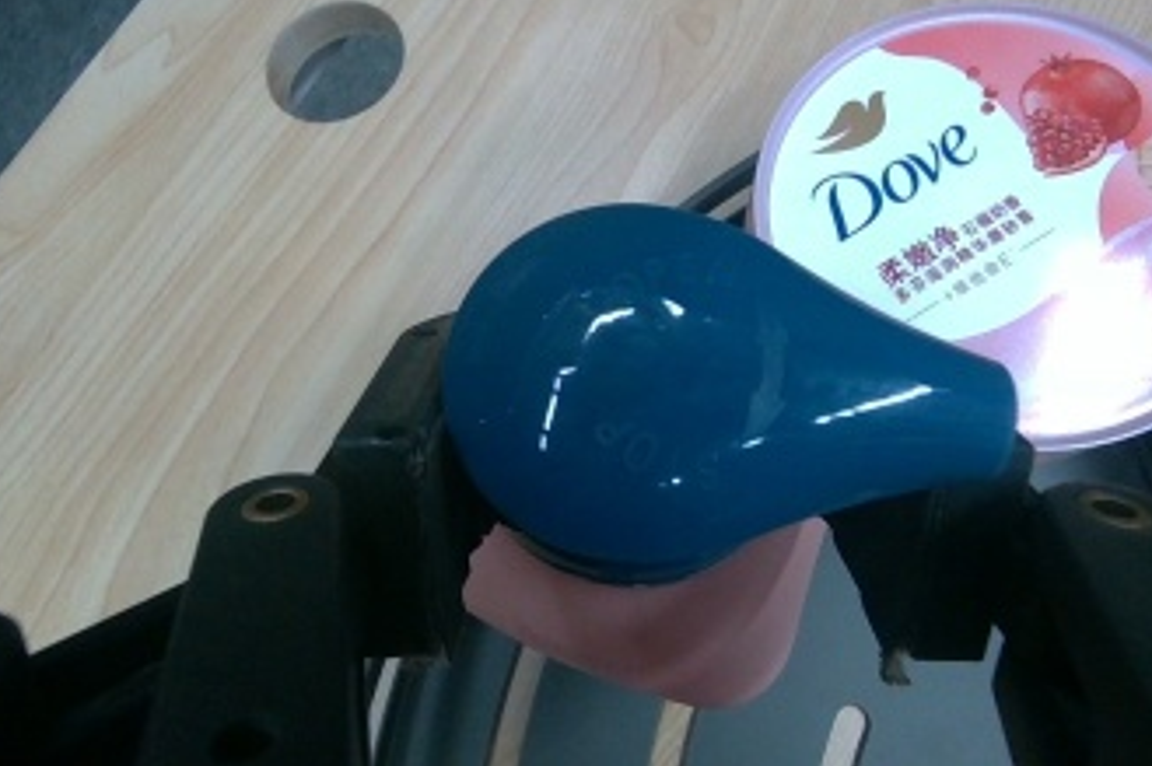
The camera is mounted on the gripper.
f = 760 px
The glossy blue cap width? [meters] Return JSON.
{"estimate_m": 0.046}
